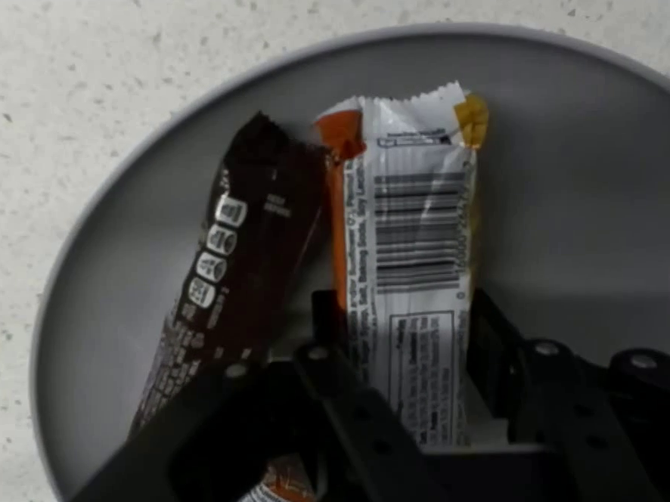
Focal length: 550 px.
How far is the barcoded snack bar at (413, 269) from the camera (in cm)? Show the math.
Physical span ≈ 3.9 cm
Opposite edges: (334, 279), (476, 262)
Span in the image = sqrt((476 - 334)^2 + (279 - 262)^2) = 143 px
Depth = focal length * physical span / span in the image = 550 * 3.9 / 143 = 15.0 cm
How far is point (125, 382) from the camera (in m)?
0.198
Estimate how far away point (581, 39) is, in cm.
14.6
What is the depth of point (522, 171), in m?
0.172
